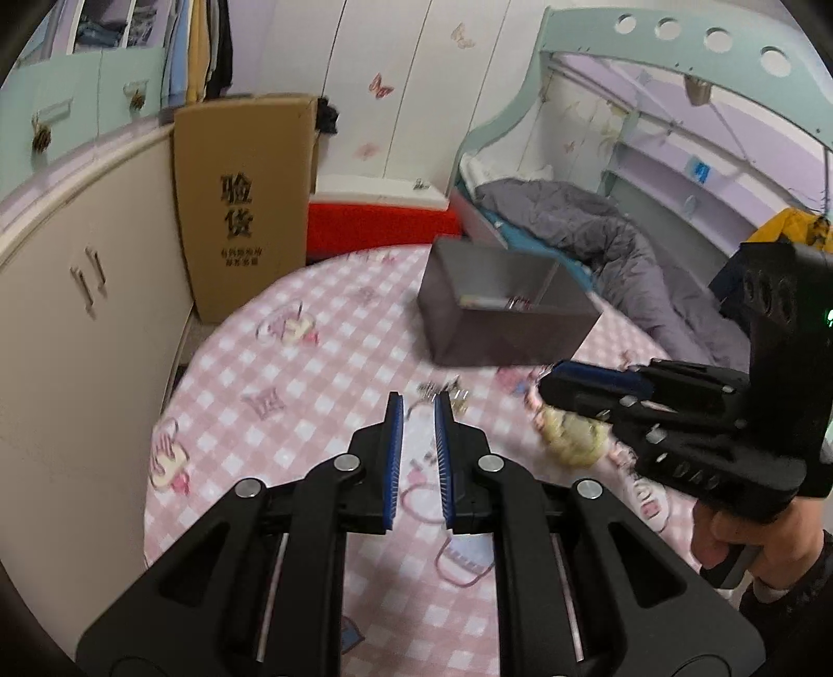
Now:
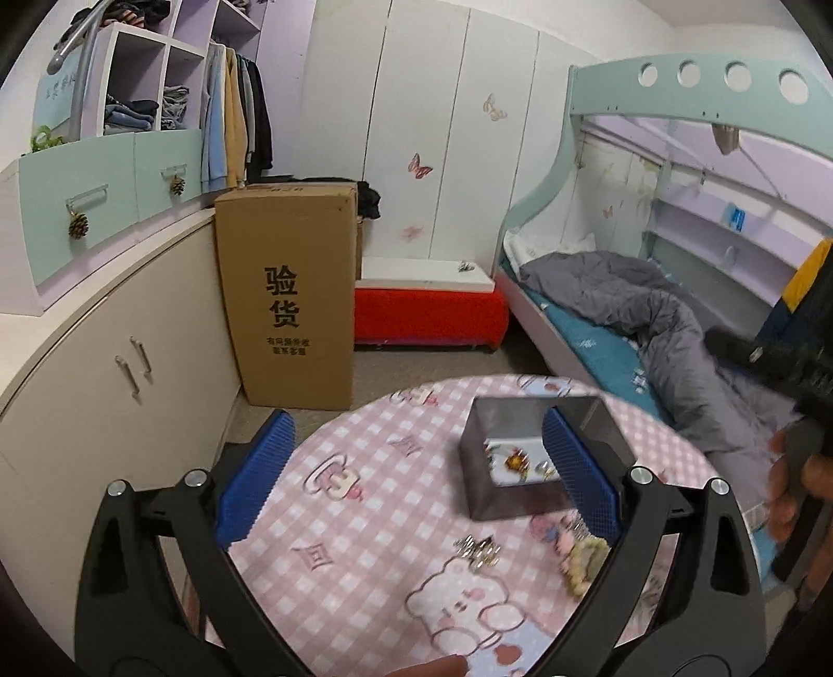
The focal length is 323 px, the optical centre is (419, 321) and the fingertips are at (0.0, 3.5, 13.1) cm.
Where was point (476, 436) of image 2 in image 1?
[438, 274]
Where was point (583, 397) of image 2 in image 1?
[543, 257]
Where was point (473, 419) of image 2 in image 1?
[434, 259]
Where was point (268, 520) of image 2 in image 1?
[216, 369]
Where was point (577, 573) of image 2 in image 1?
[553, 426]
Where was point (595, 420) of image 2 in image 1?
[557, 281]
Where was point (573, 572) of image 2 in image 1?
[549, 426]
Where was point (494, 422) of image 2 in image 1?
[455, 265]
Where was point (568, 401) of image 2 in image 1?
[529, 257]
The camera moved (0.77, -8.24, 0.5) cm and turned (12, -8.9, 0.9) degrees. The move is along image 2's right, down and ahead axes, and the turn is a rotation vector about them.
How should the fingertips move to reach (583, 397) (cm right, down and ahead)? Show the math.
Same point in image 1: (543, 257)
Lens distortion: too large to triangulate
Depth by eye ≈ 29.0 cm
Right of the camera ≈ 16.7 cm
Down from the camera ≈ 7.7 cm
Offset = (right, down, depth) - fingertips = (16.7, 7.7, 29.0) - (0.0, 3.5, 13.1) = (16.7, 4.2, 15.9) cm
Would the fingertips close on that exact spot? no
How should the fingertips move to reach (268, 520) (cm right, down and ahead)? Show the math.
Same point in image 1: (216, 369)
Lens distortion: too large to triangulate
Depth by eye ≈ 20.7 cm
Right of the camera ≈ -12.4 cm
Down from the camera ≈ 16.4 cm
Offset = (right, down, depth) - fingertips = (-12.4, 16.4, 20.7) - (0.0, 3.5, 13.1) = (-12.4, 12.9, 7.6) cm
Would the fingertips close on that exact spot? no
